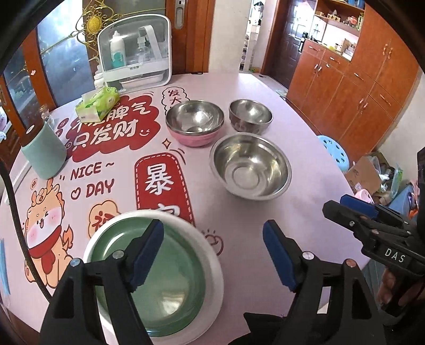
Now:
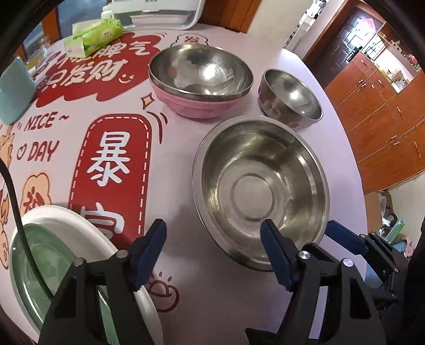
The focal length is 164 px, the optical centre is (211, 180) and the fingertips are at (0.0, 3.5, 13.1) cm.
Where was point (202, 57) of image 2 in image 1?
[192, 109]
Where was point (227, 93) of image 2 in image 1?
[212, 127]
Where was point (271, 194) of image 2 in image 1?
[255, 173]
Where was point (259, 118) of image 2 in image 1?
[233, 134]
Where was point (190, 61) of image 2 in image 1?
[186, 114]
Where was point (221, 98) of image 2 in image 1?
[211, 131]
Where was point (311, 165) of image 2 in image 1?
[271, 148]
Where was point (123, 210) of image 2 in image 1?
[176, 202]
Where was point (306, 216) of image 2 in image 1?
[278, 175]
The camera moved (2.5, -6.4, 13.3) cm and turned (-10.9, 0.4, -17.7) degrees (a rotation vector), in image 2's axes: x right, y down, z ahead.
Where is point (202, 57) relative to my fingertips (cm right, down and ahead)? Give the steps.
Same point in image 1: (192, 109)
Lens distortion: too large to triangulate
Estimated depth ≈ 17.1 cm
Right of the camera ≈ -1.1 cm
Down from the camera ≈ -16.1 cm
From the fingertips = (right, down, depth) - fingertips = (-1.1, -16.1, 17.1) - (0.0, 3.5, 13.1) = (-1.1, -19.6, 4.0) cm
Between the fingers? no
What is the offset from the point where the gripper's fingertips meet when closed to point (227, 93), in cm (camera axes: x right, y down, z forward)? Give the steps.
Same point in image 1: (212, 127)
Lens distortion: too large to triangulate
Estimated depth ≈ 17.3 cm
Right of the camera ≈ 1.9 cm
Down from the camera ≈ -10.3 cm
From the fingertips = (right, down, depth) - fingertips = (1.9, -10.3, 17.3) - (0.0, 3.5, 13.1) = (1.9, -13.8, 4.2) cm
Between the fingers? no
